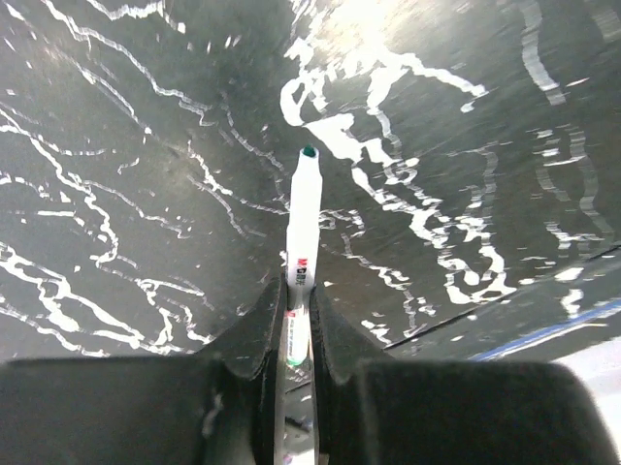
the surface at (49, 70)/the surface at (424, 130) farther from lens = The surface at (424, 130).
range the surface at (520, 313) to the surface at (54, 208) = 12.6 inches.
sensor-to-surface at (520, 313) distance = 11.4 inches.
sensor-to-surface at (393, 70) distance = 6.3 inches.
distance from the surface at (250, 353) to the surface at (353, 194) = 5.5 inches.
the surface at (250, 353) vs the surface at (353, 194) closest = The surface at (250, 353).
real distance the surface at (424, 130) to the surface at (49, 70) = 6.4 inches.
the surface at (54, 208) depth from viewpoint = 7.6 inches.
